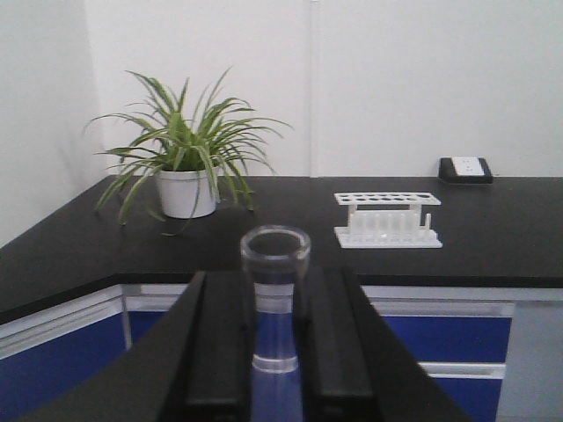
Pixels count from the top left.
Which object has the greater depth, the point at column 311, row 113 or the point at column 60, row 94?
A. the point at column 60, row 94
B. the point at column 311, row 113
B
How far from the camera would you say the point at column 240, row 177 is?
A. 7 feet
B. 4 feet
B
Depth estimate for the point at column 544, row 58, please.
A. 5 feet
B. 9 feet
C. 19 feet
D. 2 feet
A
